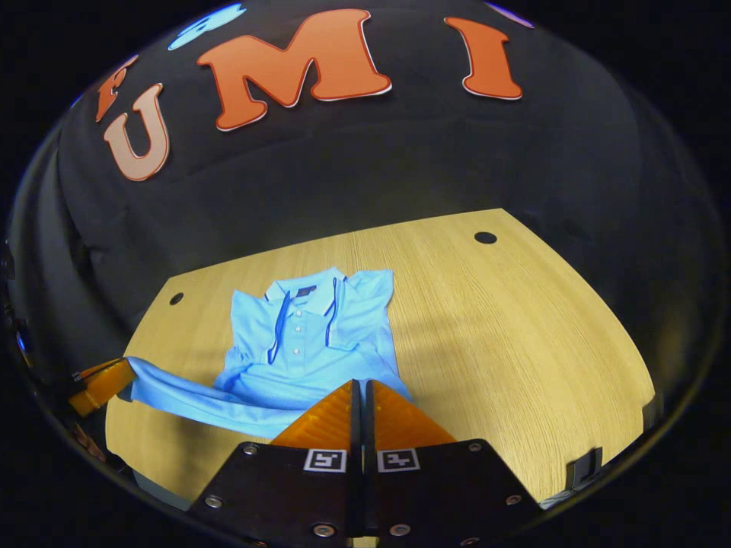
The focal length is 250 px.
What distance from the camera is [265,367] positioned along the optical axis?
310 mm

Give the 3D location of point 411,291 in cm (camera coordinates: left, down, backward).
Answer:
(-7.8, 3.2, -40.3)

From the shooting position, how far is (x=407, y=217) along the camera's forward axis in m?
0.58

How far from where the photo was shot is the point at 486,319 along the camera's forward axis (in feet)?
1.06

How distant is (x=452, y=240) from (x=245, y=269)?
50.3 centimetres

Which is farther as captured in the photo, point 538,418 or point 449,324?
point 449,324

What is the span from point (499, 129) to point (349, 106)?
0.32 meters

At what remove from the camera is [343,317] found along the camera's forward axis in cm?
37.0

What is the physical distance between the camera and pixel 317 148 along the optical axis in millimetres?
420

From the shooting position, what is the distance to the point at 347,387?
12.3 cm

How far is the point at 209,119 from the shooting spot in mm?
319

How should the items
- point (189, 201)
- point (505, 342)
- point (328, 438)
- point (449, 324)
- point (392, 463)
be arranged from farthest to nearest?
point (189, 201)
point (449, 324)
point (505, 342)
point (328, 438)
point (392, 463)

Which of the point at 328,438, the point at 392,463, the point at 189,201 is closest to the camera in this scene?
the point at 392,463

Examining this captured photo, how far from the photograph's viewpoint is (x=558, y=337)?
0.859 ft

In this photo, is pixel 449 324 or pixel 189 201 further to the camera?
pixel 189 201

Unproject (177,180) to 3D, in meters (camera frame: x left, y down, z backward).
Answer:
(0.443, -0.259, -0.406)

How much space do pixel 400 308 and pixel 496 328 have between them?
0.15 m

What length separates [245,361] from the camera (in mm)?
310

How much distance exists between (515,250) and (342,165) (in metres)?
0.41

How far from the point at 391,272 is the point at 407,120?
1.126ft

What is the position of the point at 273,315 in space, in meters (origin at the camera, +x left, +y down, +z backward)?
(0.157, 0.080, -0.392)

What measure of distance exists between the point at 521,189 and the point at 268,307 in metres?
0.68

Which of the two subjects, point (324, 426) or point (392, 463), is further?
point (324, 426)
